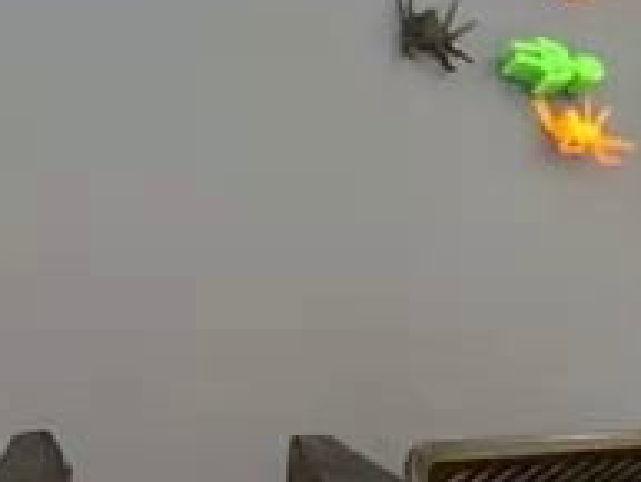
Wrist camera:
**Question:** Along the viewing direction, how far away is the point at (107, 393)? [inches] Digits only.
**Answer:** 10.5

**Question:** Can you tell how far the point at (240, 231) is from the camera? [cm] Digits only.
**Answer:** 30.8

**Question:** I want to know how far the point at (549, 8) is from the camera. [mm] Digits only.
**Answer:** 416

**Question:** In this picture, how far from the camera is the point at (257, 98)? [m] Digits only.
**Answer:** 0.331

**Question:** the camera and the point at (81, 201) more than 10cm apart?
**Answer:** Yes

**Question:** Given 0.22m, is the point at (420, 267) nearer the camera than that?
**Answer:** No

